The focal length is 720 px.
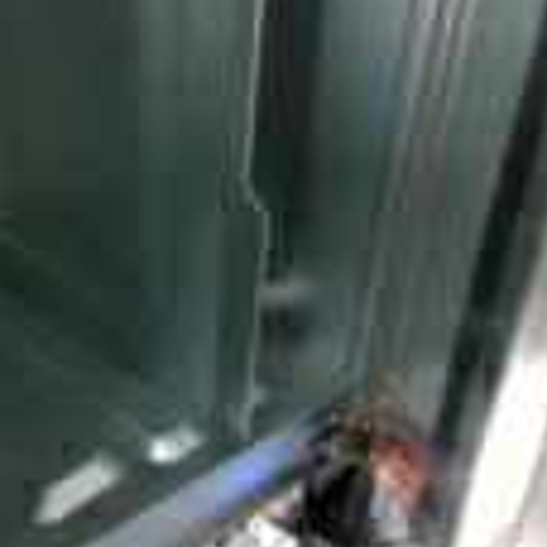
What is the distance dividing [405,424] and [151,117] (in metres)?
0.162

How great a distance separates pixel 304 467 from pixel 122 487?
0.077m

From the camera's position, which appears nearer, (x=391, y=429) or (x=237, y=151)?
(x=237, y=151)

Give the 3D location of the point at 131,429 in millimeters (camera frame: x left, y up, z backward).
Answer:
(48, -53, -250)

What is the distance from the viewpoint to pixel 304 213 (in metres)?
0.279

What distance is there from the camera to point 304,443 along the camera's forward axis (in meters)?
0.272

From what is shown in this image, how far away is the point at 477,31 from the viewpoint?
235 millimetres

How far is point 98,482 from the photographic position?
227 mm

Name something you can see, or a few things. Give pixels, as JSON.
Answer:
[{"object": "door glass", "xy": [165, 223]}]

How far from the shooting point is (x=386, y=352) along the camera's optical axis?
10.91 inches

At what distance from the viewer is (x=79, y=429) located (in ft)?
0.815

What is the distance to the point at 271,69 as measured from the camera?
26.9cm

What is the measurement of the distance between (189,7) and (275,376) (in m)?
0.140

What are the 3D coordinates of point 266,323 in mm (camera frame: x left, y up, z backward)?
(3, -21, -305)

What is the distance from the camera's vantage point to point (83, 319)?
0.951 ft

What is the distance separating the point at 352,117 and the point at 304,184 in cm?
3.5
